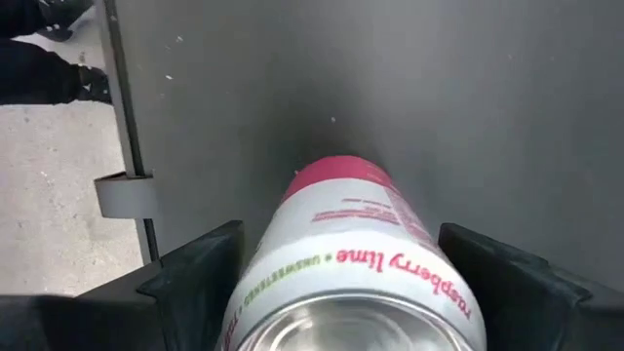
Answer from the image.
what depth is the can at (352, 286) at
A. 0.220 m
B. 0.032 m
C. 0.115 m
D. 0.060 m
D
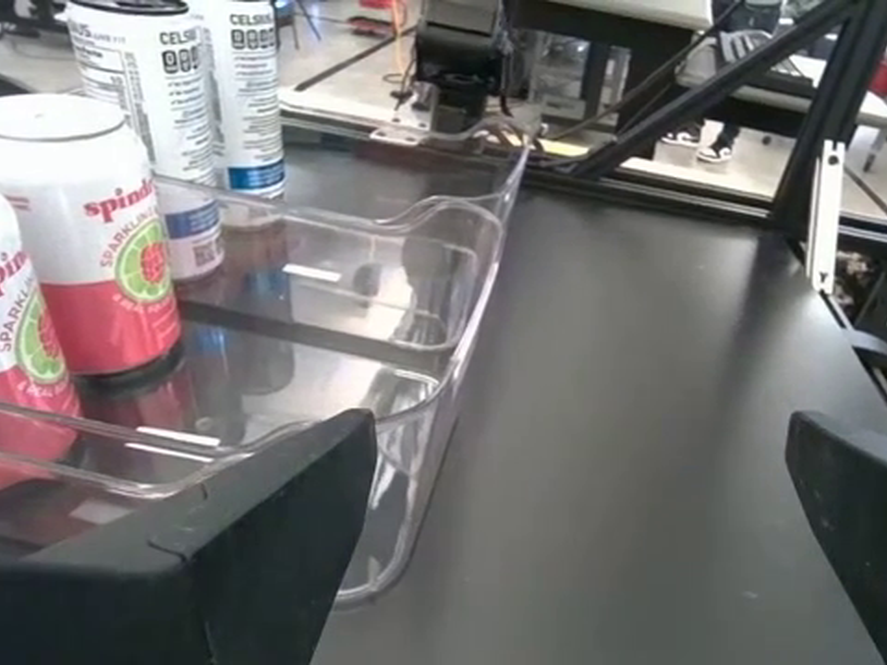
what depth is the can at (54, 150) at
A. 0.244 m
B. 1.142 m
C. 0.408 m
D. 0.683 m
A
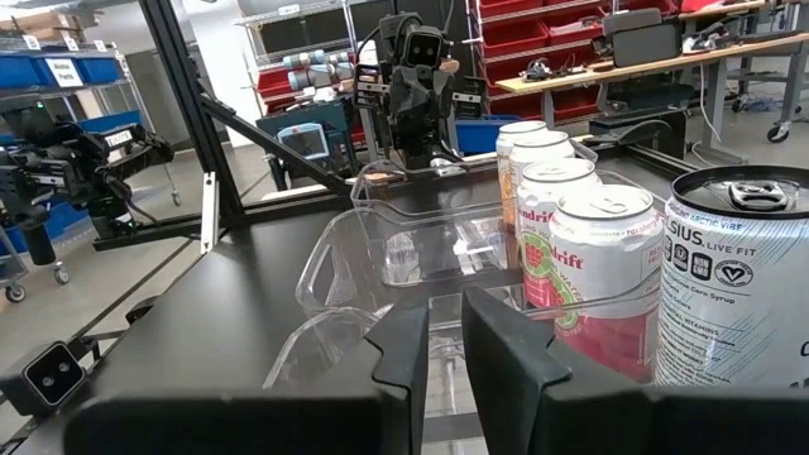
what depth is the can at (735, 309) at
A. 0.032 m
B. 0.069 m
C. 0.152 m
C
